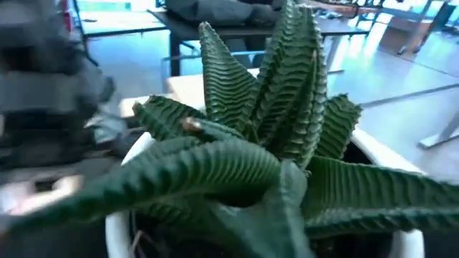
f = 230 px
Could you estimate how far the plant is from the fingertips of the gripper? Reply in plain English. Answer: It measures 4.9 cm.
